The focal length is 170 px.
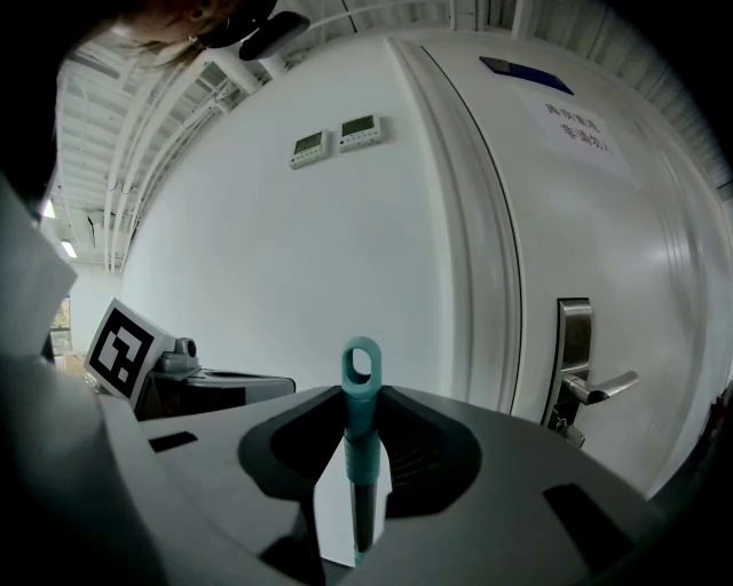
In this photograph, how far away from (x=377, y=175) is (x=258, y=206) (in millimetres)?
282

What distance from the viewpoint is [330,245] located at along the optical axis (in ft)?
0.92

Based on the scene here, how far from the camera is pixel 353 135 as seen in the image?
26.8cm

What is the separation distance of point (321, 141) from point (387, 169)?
17.5cm

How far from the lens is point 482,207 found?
199mm

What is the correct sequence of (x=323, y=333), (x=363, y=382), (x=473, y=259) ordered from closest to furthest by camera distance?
(x=363, y=382)
(x=473, y=259)
(x=323, y=333)

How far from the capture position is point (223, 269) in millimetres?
364

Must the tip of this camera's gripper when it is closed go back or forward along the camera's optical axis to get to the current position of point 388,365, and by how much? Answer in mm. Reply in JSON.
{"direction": "forward", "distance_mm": 137}

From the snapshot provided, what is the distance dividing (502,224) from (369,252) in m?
0.20

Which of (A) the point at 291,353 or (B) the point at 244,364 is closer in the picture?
(A) the point at 291,353

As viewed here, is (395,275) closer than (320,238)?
Yes

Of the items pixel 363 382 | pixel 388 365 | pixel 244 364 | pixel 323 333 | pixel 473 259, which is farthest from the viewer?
pixel 244 364

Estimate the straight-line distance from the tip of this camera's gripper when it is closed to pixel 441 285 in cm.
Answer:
17.3

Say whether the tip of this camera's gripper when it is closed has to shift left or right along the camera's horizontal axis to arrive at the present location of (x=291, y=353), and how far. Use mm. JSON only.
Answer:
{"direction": "left", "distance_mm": 128}

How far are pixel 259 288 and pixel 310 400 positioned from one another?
0.31 meters

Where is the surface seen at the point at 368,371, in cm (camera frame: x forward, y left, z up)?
(25.2, -0.4, -11.7)

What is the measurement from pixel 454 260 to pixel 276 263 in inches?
11.97

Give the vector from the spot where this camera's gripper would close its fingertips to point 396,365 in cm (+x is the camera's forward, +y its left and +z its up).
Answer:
(13.4, -5.2, -5.1)

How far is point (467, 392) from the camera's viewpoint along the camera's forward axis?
184 mm

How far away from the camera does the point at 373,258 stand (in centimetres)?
25.8

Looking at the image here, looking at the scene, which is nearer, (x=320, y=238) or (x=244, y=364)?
(x=320, y=238)

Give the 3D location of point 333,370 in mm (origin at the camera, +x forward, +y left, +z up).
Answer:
(267, 52, -123)

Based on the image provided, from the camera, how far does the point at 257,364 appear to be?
1.033 feet

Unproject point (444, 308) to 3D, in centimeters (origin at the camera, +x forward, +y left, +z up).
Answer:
(21.6, -10.4, -1.8)

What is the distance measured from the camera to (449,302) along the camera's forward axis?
203 mm

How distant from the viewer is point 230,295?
0.35m

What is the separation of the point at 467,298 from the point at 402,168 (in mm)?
234
